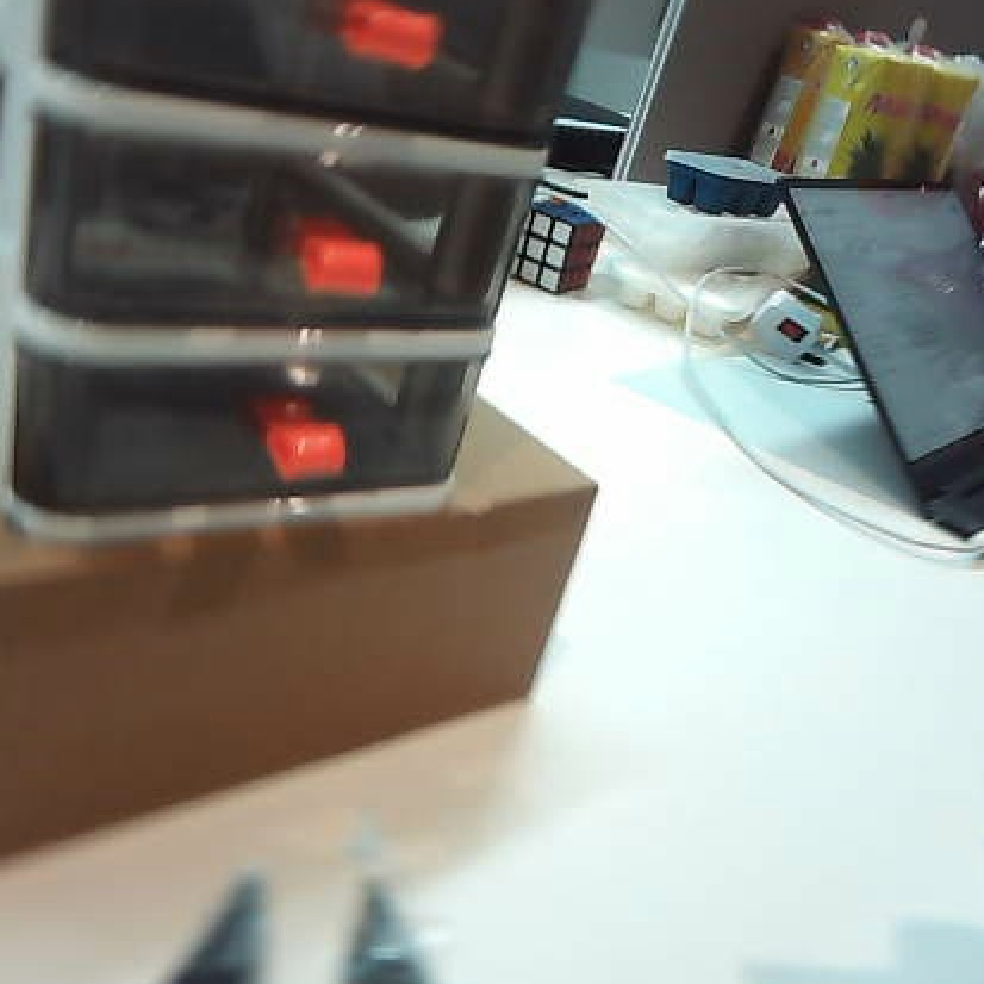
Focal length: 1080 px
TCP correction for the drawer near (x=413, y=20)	Right by 0.006m and up by 0.052m
